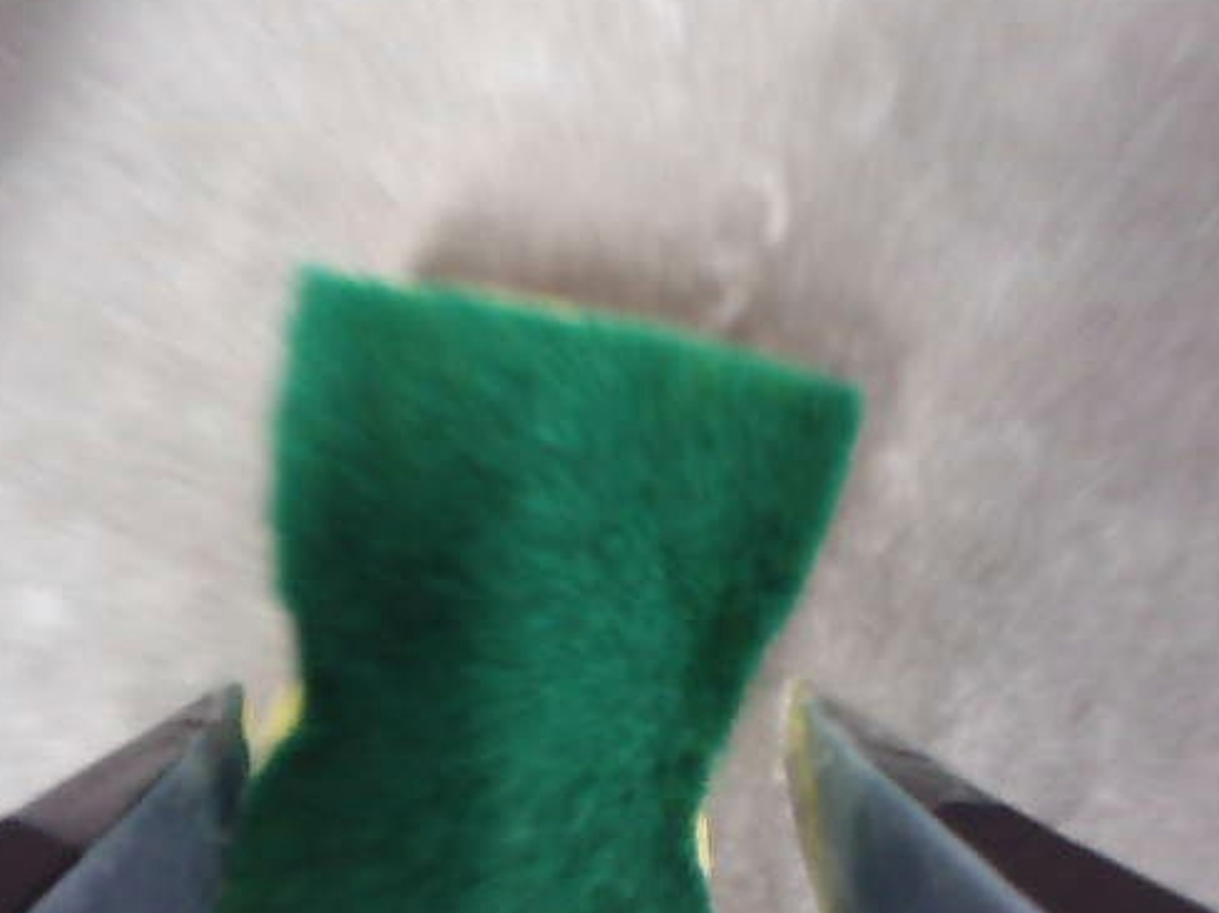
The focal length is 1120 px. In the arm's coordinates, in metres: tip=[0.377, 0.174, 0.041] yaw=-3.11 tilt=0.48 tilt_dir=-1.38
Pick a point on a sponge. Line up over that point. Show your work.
Sponge: at (553, 518)
Going straight down, the gripper lands at: (518, 713)
Error right in the image ≈ 0.005 m
Error up in the image ≈ 0.023 m
Image right, in the arm's axes = (cos(yaw), sin(yaw)) = (cos(-3.11), sin(-3.11)) = (-1.000, -0.032)
Image up, in the arm's axes = (-sin(yaw), cos(yaw)) = (0.032, -1.000)
Move = error right × image right + error up × image up = 0.005 × (-1.000, -0.032) + 0.023 × (0.032, -1.000) = (-0.004, -0.023) m
Goal = tip + move = (0.377, 0.174) + (-0.004, -0.023) = (0.373, 0.151) m
Length of the move = √((-0.004)² + (-0.023)²) = 0.023 m
Lined up before moving (within 0.02 m)? 0.023 ≥ 0.02, so no
